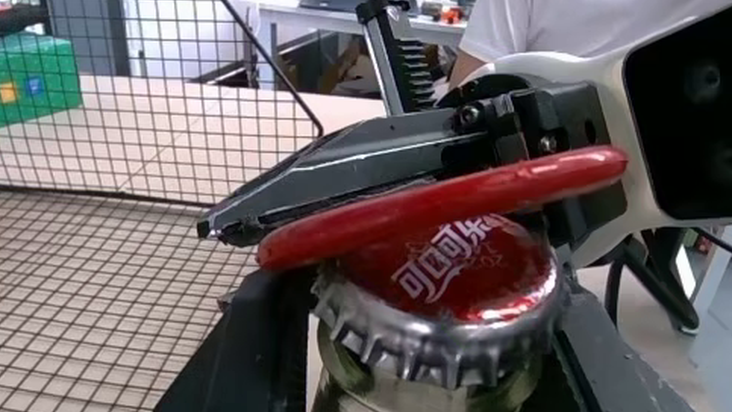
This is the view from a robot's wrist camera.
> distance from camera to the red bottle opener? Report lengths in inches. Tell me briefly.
2.9 inches from the camera.
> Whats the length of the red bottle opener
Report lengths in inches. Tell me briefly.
Around 1.9 inches, longest side.
